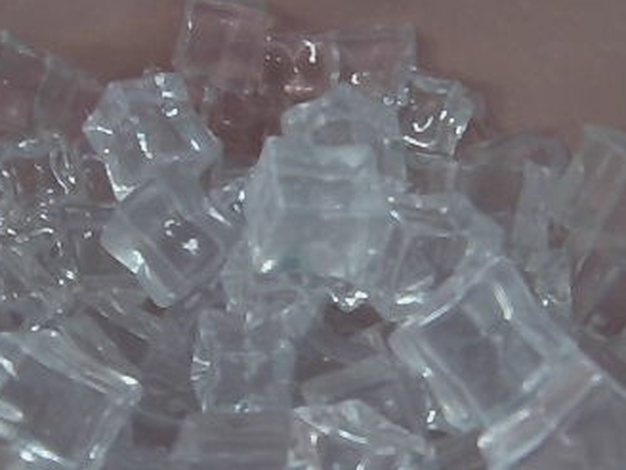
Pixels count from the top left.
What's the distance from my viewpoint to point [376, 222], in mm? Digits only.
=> 190
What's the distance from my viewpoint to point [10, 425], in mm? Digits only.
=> 156
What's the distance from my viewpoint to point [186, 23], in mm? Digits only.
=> 235
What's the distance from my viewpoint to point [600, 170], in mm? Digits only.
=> 199
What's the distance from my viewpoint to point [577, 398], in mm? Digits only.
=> 143
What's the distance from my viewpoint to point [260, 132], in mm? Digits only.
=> 241
